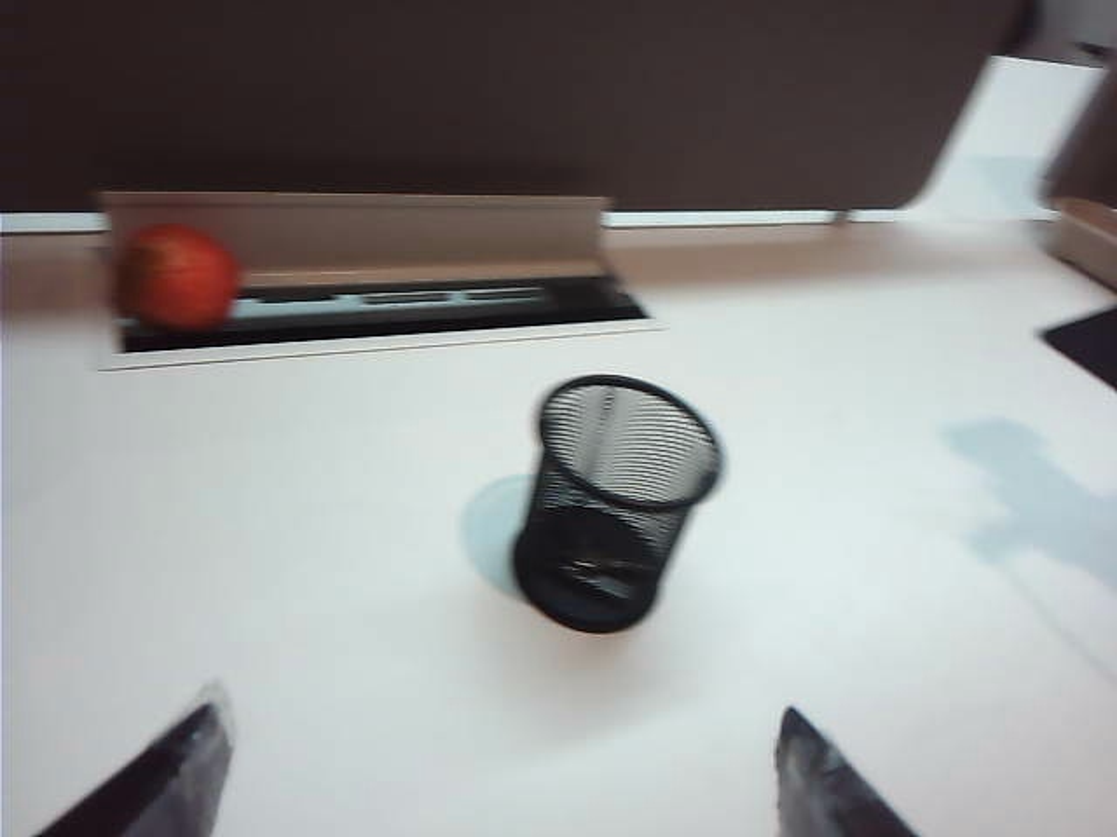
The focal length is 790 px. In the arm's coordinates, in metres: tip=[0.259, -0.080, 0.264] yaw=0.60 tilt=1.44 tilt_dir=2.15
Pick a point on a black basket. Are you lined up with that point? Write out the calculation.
Black basket: at (630, 457)
Spot straight below the gripper: below the image
Offset right in the image ≈ 0.063 m
Offset up in the image ≈ 0.269 m
Image right, in the arm's axes = (cos(yaw), sin(yaw)) = (cos(0.60), sin(0.60)) = (0.825, 0.565)
Image up, in the arm's axes = (-sin(yaw), cos(yaw)) = (-0.565, 0.825)
Move = offset right × image right + offset up × image up = 0.063 × (0.825, 0.565) + 0.269 × (-0.565, 0.825) = (-0.100, 0.258) m
Target = tip + move = (0.259, -0.080) + (-0.100, 0.258) = (0.159, 0.178) m
Length of the move = √((-0.100)² + 0.258²) = 0.277 m
Lined up (within 0.02 m)? 0.277 ≥ 0.02, so no
